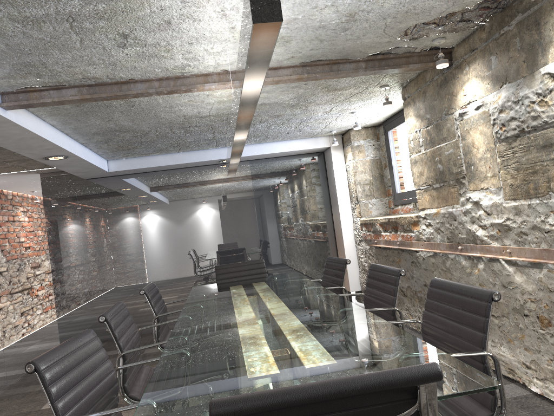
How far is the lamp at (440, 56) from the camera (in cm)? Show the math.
Endpoints: (439, 37), (443, 68)
True size ≈ 19.7 cm
Size in pixels = sqrt((443 - 439)^2 + (68 - 37)^2) = 31 px
Focal length ≈ 480 px
Depth = focal length * true size / size in pixels = 480 * 19.7 / 31 = 305.0 cm
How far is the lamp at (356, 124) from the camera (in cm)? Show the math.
Endpoints: (354, 110), (357, 130)
True size ≈ 19.8 cm
Size in pixels = sqrt((357 - 354)^2 + (130 - 110)^2) = 20 px
Depth = focal length * true size / size in pixels = 480 * 19.8 / 20 = 475.2 cm
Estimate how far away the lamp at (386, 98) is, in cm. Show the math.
Endpoints: (384, 84), (387, 105)
True size ≈ 17.1 cm
Size in pixels = sqrt((387 - 384)^2 + (105 - 84)^2) = 21 px
Depth = focal length * true size / size in pixels = 480 * 17.1 / 21 = 390.9 cm
